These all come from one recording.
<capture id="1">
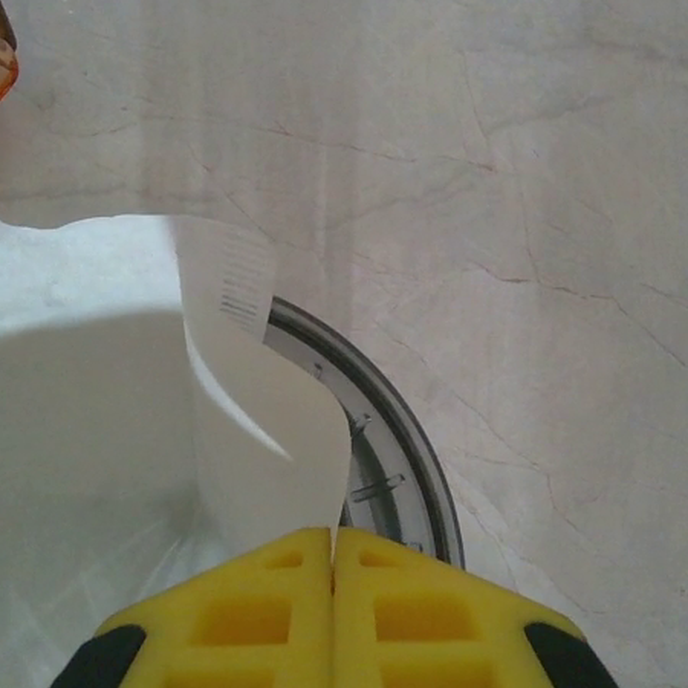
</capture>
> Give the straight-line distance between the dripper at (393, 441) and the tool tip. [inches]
0.9
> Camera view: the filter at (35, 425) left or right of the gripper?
left
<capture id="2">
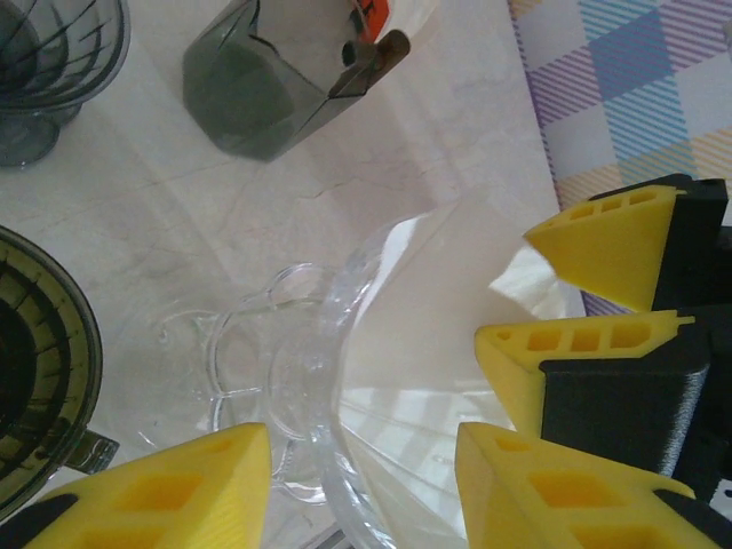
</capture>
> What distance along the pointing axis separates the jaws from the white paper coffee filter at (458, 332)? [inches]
2.4
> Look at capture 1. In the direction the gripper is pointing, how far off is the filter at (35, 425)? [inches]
1.0
